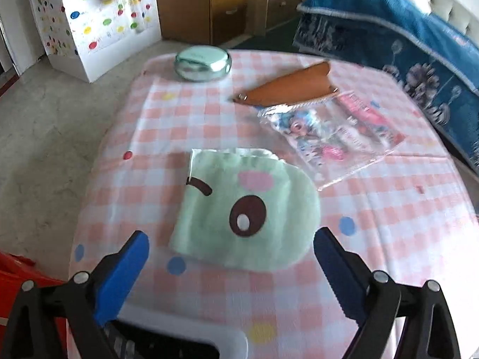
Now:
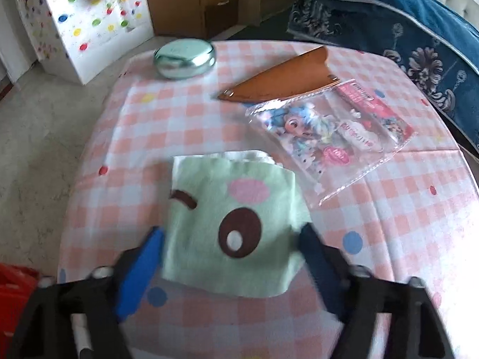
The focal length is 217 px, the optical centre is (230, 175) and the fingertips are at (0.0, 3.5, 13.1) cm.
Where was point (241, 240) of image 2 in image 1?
[249, 222]
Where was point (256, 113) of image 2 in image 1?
[267, 115]
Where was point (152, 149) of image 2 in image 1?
[174, 139]
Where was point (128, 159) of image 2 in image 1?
[152, 147]
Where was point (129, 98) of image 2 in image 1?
[151, 95]
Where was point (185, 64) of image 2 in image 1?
[204, 68]
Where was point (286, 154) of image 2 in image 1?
[292, 149]
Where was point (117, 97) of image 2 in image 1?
[139, 93]
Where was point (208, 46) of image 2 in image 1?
[225, 54]
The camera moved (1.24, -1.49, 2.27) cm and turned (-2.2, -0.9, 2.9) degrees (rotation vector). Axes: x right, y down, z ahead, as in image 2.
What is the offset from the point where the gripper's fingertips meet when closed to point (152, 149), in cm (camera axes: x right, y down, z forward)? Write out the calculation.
Match in image 1: (174, 139)
Lens distortion: too large to triangulate
Estimated depth ≈ 15.5 cm
Right of the camera ≈ -5.9 cm
Down from the camera ≈ -2.0 cm
From the fingertips = (right, down, depth) − fingertips = (-5.9, -2.0, 15.5) − (0.0, 3.5, 13.1) = (-5.9, -5.5, 2.4) cm
Between the fingers? no
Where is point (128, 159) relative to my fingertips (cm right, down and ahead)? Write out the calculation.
Match in image 1: (152, 147)
Lens distortion: too large to triangulate
Estimated depth ≈ 15.1 cm
Right of the camera ≈ -7.7 cm
Down from the camera ≈ -1.2 cm
From the fingertips = (right, down, depth) − fingertips = (-7.7, -1.2, 15.1) − (0.0, 3.5, 13.1) = (-7.7, -4.7, 2.0) cm
Between the fingers? no
